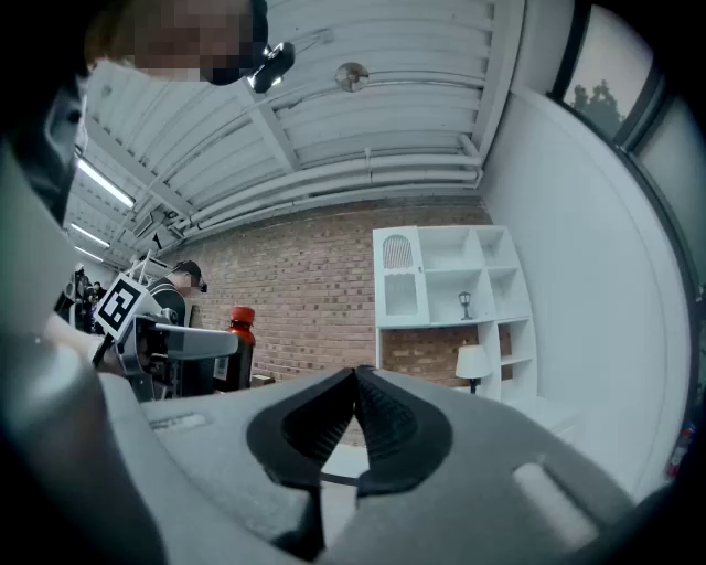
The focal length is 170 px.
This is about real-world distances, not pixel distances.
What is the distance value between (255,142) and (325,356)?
2203mm

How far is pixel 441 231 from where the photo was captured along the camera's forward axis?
1076mm

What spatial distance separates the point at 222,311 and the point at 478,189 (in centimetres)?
319.9

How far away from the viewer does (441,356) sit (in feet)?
3.49

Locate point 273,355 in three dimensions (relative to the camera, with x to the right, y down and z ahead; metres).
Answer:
(-0.710, 0.662, 1.304)

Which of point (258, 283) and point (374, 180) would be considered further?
point (258, 283)

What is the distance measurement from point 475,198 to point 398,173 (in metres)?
0.94

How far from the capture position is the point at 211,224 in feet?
6.05

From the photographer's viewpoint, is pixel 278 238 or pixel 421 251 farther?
pixel 278 238

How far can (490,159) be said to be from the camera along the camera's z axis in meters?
1.13

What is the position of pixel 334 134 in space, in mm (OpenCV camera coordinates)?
(-185, -1431, 1304)

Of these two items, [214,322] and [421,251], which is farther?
[214,322]

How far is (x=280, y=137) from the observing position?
119.6 centimetres

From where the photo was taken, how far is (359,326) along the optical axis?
1261 mm

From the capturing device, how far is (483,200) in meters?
1.42

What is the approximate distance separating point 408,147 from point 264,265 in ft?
6.46

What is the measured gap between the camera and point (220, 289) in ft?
5.54

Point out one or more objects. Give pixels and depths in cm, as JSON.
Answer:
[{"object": "bottle", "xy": [241, 344], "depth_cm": 15.8}]
